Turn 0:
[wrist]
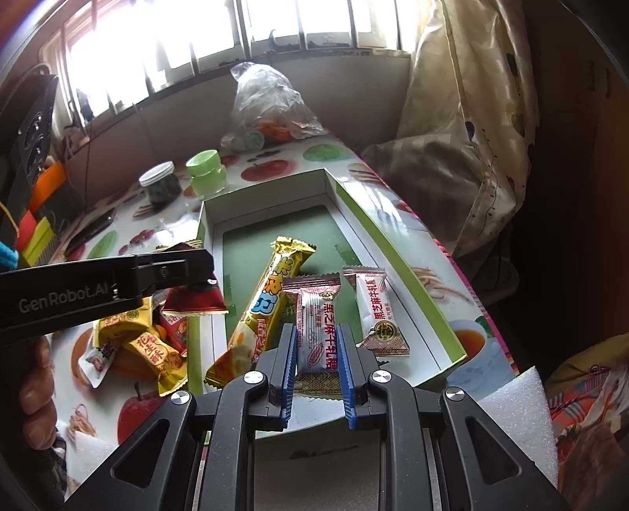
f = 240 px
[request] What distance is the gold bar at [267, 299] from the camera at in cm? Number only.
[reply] 16
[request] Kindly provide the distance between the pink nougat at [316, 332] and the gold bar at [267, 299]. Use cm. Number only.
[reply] 5
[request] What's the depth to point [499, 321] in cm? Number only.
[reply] 61
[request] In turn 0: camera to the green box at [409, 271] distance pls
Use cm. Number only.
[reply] 15
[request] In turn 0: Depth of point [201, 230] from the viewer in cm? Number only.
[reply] 22
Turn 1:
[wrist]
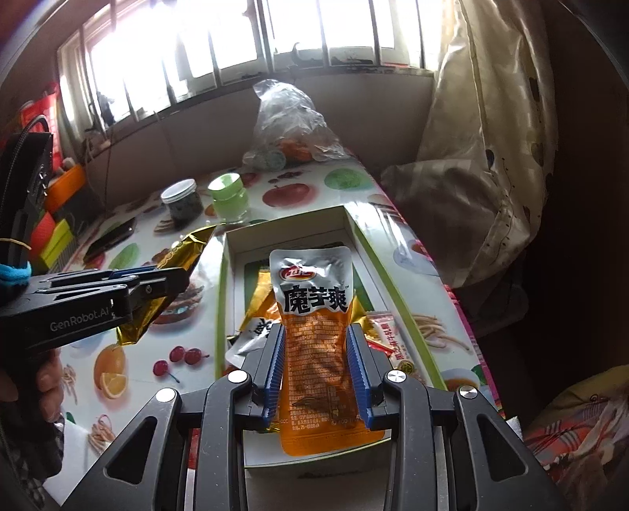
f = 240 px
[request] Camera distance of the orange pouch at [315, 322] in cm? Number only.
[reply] 13
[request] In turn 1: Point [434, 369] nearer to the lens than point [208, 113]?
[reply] yes
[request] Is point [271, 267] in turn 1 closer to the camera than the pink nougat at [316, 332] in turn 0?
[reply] no
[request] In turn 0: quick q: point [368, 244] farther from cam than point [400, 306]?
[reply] yes
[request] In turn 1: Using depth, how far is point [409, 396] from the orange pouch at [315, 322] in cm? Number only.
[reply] 7
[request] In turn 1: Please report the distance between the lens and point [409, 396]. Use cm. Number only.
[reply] 6
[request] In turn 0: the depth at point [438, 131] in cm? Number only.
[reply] 50
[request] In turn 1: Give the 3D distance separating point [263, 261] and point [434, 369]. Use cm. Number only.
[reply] 21
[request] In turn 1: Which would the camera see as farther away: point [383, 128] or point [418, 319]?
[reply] point [383, 128]
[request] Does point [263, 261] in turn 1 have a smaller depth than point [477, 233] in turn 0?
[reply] yes
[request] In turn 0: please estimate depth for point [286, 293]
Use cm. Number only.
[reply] 14
